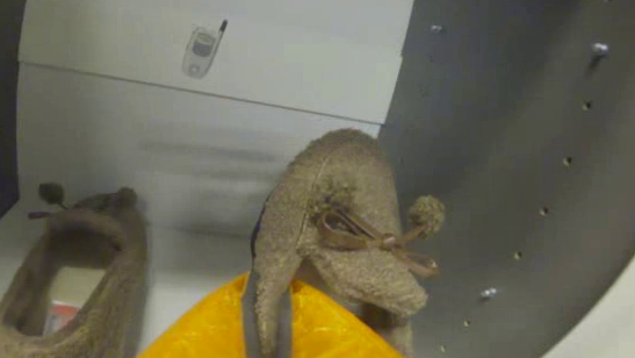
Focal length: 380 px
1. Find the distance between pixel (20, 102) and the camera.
10.5 in
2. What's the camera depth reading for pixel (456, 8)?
10.3 in
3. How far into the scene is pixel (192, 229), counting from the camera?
14.7 in
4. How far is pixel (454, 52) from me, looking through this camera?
10.5 in
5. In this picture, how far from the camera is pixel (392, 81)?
13.7 in
